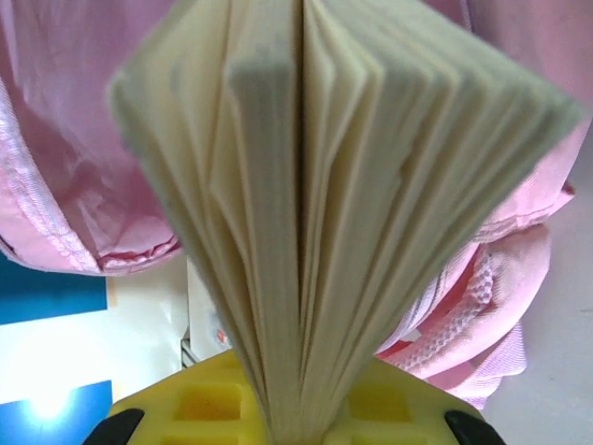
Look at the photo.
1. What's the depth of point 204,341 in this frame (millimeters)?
661
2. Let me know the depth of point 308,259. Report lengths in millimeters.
54
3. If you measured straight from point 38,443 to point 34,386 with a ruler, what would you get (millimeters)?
85
